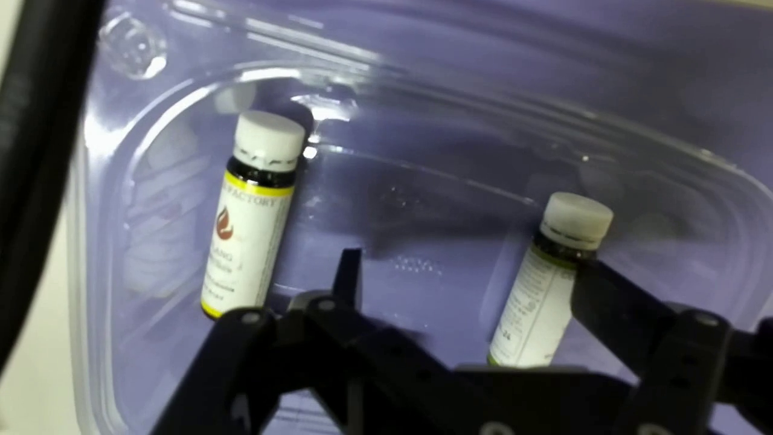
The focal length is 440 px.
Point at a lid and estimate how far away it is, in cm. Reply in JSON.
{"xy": [269, 135], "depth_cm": 14.5}
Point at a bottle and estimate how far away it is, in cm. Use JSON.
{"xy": [535, 319], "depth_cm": 16.3}
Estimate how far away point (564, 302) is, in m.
0.159
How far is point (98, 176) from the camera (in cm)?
16.9
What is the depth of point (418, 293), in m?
0.190
